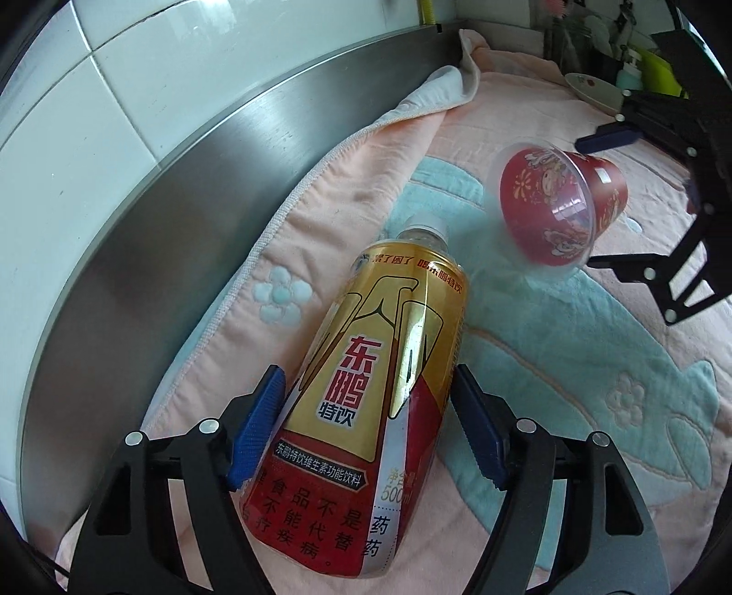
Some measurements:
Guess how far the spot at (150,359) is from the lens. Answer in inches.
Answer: 6.2
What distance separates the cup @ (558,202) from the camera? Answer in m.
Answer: 0.120
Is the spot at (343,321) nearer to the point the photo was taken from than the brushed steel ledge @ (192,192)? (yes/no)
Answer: Yes
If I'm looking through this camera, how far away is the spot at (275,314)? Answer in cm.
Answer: 17.4
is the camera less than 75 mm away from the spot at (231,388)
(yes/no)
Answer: No
